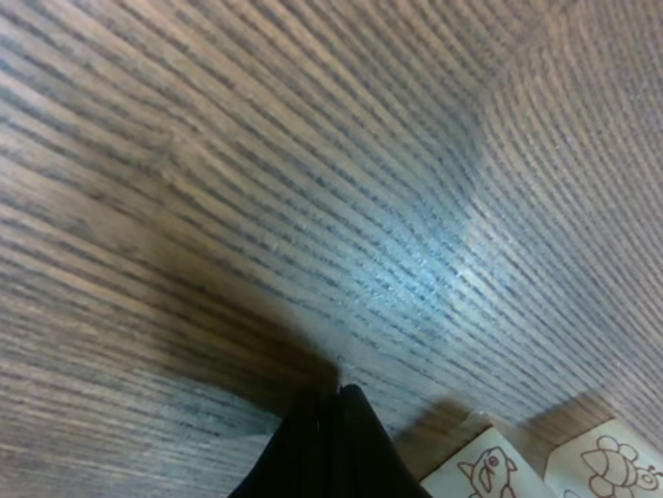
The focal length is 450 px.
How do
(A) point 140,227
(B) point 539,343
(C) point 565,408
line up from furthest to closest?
1. (C) point 565,408
2. (B) point 539,343
3. (A) point 140,227

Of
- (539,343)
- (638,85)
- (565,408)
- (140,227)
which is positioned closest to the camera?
(140,227)

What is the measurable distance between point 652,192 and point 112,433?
0.425ft

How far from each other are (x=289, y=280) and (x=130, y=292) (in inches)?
1.03

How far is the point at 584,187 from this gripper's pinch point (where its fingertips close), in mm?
74

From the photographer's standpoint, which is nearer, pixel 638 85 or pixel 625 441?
pixel 638 85

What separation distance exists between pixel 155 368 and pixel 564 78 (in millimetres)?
91

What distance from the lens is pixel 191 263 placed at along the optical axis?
0.072 m

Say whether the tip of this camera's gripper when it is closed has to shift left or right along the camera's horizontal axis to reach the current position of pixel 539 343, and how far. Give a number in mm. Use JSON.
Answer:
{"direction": "right", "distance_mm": 56}

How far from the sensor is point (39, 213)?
61 mm

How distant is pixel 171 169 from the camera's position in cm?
6.5

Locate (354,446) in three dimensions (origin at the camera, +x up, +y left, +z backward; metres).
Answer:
(-0.029, -0.003, -0.066)

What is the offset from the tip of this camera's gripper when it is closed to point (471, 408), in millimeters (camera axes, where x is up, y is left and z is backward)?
(-9, -39, -25)

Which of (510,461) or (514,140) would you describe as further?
(510,461)

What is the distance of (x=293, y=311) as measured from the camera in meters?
0.084

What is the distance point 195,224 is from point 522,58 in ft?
0.205

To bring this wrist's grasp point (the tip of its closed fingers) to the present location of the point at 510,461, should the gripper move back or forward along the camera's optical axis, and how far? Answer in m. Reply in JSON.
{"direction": "forward", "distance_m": 0.027}

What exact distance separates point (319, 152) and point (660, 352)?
142mm

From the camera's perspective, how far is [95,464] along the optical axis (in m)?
0.083

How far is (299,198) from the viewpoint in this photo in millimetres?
74

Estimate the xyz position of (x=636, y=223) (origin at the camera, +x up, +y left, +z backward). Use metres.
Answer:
(0.006, -0.076, -0.110)

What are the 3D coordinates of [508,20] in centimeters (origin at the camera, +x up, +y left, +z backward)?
(3.8, -2.9, -7.4)

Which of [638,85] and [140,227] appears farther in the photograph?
[638,85]

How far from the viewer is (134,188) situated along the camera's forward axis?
6.4 cm

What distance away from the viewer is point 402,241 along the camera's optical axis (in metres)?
0.086

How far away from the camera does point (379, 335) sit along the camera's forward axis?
0.095m

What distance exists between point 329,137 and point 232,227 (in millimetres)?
21
